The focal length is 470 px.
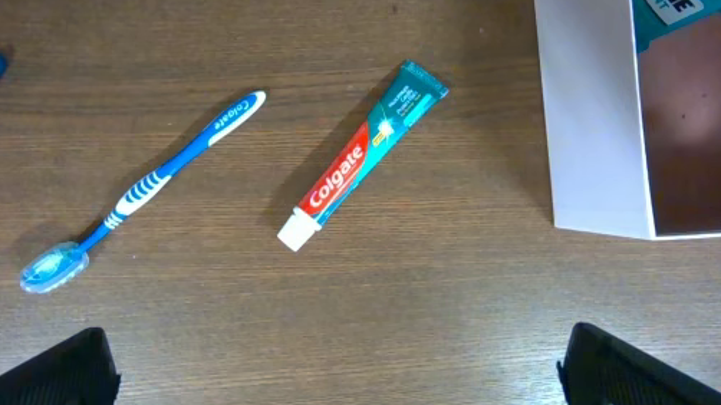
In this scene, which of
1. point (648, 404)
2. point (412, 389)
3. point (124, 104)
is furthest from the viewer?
point (412, 389)

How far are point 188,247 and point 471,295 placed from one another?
0.19m

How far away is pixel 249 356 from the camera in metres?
0.30

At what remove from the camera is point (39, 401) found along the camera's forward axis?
7.1 cm

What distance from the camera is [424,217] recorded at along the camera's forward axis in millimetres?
316

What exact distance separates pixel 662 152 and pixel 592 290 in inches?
4.28

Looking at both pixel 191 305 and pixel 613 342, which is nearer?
pixel 613 342

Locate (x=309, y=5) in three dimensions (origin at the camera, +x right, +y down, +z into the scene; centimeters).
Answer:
(-3.4, -13.2, 30.5)

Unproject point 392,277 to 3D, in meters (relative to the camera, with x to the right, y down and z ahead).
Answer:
(0.021, 0.050, 0.314)

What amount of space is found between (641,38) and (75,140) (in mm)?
351

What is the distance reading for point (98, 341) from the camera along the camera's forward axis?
0.09 metres

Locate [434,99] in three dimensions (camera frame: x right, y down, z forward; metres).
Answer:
(0.048, -0.067, 0.305)

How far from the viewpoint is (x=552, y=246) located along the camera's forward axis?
1.069 feet

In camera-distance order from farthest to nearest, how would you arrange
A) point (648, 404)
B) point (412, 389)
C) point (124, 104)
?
1. point (412, 389)
2. point (124, 104)
3. point (648, 404)

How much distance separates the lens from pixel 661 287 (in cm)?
33.5

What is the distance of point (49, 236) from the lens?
28.9 cm

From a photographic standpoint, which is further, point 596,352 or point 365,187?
point 365,187

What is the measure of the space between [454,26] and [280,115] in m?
0.13

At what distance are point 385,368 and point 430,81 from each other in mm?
193

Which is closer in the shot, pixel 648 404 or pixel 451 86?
pixel 648 404

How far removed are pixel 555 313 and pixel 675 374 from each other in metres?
0.27

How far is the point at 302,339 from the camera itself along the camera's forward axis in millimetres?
308

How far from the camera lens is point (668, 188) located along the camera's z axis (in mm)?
332
